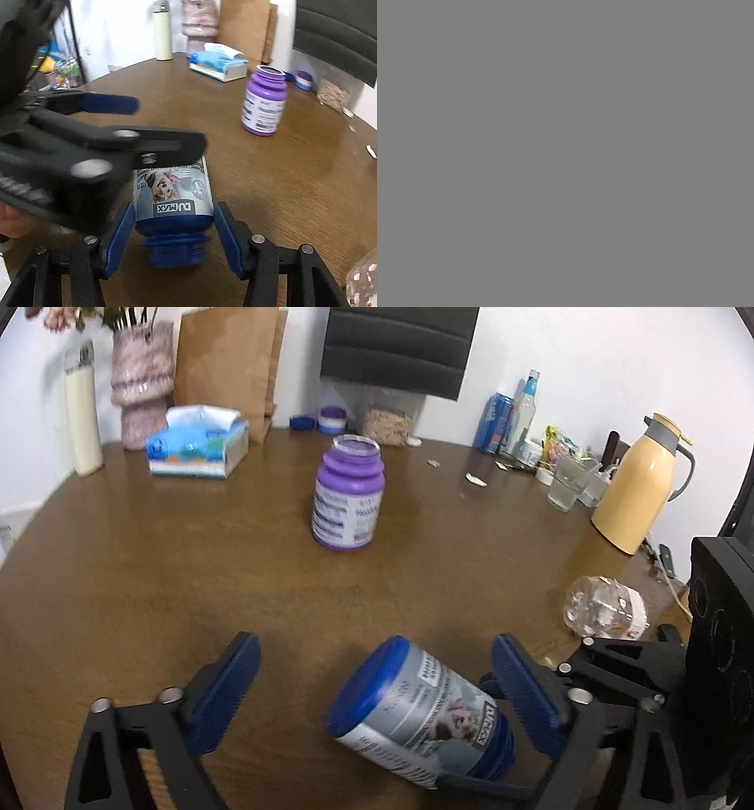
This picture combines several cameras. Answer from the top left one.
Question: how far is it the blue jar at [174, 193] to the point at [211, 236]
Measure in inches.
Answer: ~3 in

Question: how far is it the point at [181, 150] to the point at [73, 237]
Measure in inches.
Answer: ~6 in

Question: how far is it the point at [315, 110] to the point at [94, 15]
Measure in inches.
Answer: ~59 in

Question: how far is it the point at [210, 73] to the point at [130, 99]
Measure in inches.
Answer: ~13 in

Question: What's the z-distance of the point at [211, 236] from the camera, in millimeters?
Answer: ~154 mm

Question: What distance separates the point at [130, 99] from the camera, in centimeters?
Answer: ~16 cm

